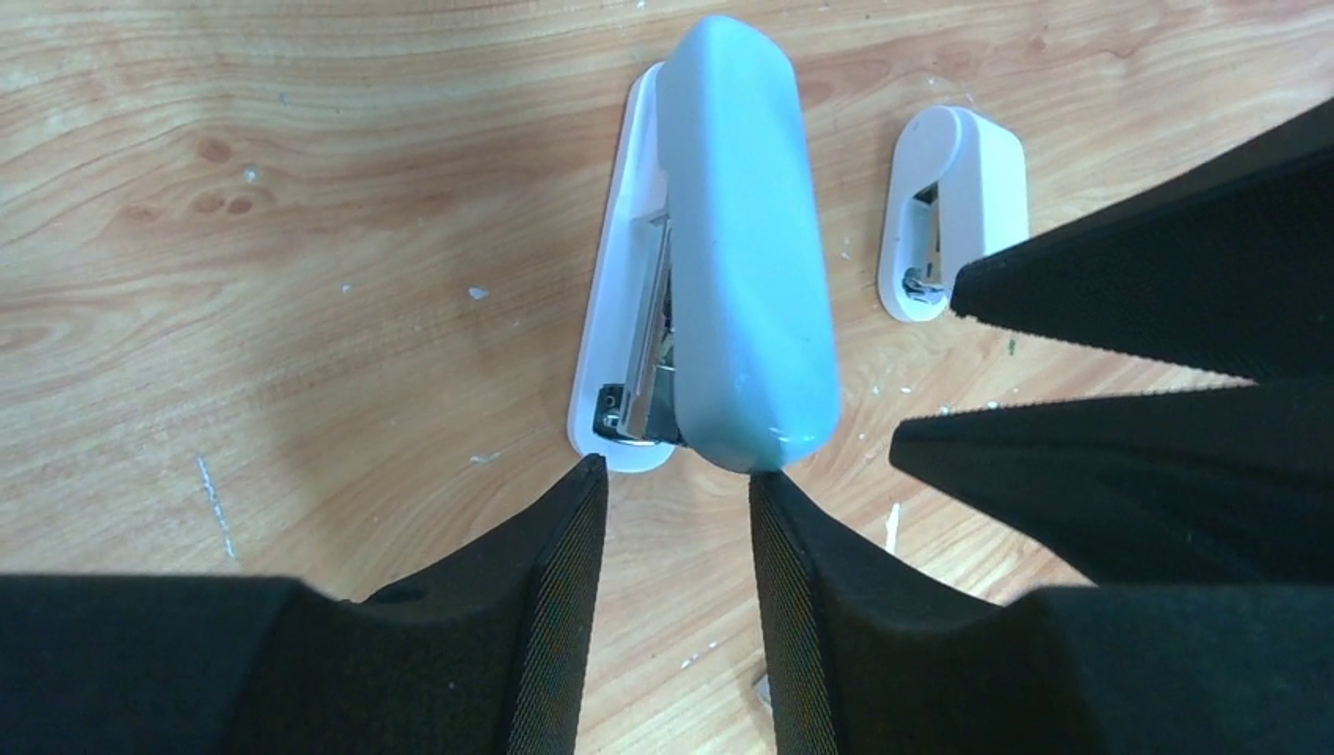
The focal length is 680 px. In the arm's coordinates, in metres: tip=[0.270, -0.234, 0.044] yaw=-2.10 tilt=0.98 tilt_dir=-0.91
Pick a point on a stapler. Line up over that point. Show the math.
Stapler: pixel (707, 373)
Spot straight below the gripper: (609, 452)
Gap right in the image ≈ -0.009 m (as if seen from straight overhead; perspective puts the point's pixel right of the landing spot)
Gap up in the image ≈ 0.021 m
Image right, in the arm's axes = (cos(yaw), sin(yaw)) = (cos(-2.10), sin(-2.10)) = (-0.505, -0.863)
Image up, in the arm's axes = (-sin(yaw), cos(yaw)) = (0.863, -0.505)
Move = gap right × image right + gap up × image up = -0.009 × (-0.505, -0.863) + 0.021 × (0.863, -0.505) = (0.023, -0.003) m
New position = tip + move = (0.270, -0.234) + (0.023, -0.003) = (0.293, -0.237) m
Distance to move = √(0.023² + (-0.003)²) = 0.023 m
Lined up already (within 0.02 m)? 0.023 ≥ 0.02, so no
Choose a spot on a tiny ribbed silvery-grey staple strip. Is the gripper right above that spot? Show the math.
Tiny ribbed silvery-grey staple strip: pixel (206, 478)
Spot straight below the gripper: (609, 452)
Gap right in the image ≈ -0.089 m
Gap up in the image ≈ -0.004 m
Image right, in the arm's axes = (cos(yaw), sin(yaw)) = (cos(-2.10), sin(-2.10)) = (-0.505, -0.863)
Image up, in the arm's axes = (-sin(yaw), cos(yaw)) = (0.863, -0.505)
Move = gap right × image right + gap up × image up = -0.089 × (-0.505, -0.863) + (-0.004) × (0.863, -0.505) = (0.041, 0.079) m
New position = tip + move = (0.270, -0.234) + (0.041, 0.079) = (0.311, -0.155) m
Distance to move = √(0.041² + 0.079²) = 0.089 m
Lined up (within 0.02 m)? 0.089 ≥ 0.02, so no
